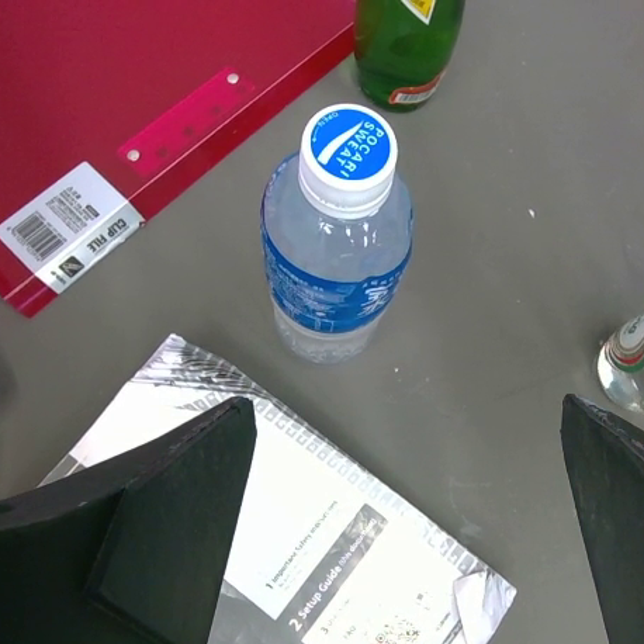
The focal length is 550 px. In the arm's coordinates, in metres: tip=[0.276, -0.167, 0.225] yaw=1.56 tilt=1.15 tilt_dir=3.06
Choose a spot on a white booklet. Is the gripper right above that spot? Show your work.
White booklet: pixel (311, 550)
Spot straight below the gripper: (357, 458)
Gap right in the picture ~ -0.026 m
Gap up in the picture ~ -0.053 m
Picture right, in the arm's axes = (cos(yaw), sin(yaw)) = (cos(1.56), sin(1.56)) = (0.011, 1.000)
Picture up, in the arm's axes = (-sin(yaw), cos(yaw)) = (-1.000, 0.011)
Move = gap right * picture right + gap up * picture up = -0.026 * (0.011, 1.000) + (-0.053) * (-1.000, 0.011) = (0.053, -0.027) m
Goal = tip + move = (0.276, -0.167) + (0.053, -0.027) = (0.329, -0.194) m
Length of the move = sqrt(0.053**2 + (-0.027)**2) = 0.059 m
Lined up (within 0.02 m)? 0.059 >= 0.02, so no
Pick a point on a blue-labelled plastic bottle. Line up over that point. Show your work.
Blue-labelled plastic bottle: pixel (339, 239)
Spot straight below the gripper: (357, 458)
Gap right in the picture ~ -0.020 m
Gap up in the picture ~ 0.063 m
Picture right, in the arm's axes = (cos(yaw), sin(yaw)) = (cos(1.56), sin(1.56)) = (0.011, 1.000)
Picture up, in the arm's axes = (-sin(yaw), cos(yaw)) = (-1.000, 0.011)
Move = gap right * picture right + gap up * picture up = -0.020 * (0.011, 1.000) + 0.063 * (-1.000, 0.011) = (-0.063, -0.019) m
Goal = tip + move = (0.276, -0.167) + (-0.063, -0.019) = (0.213, -0.186) m
Length of the move = sqrt((-0.063)**2 + (-0.019)**2) = 0.066 m
Lined up before the move (within 0.02 m)? 0.066 >= 0.02, so no
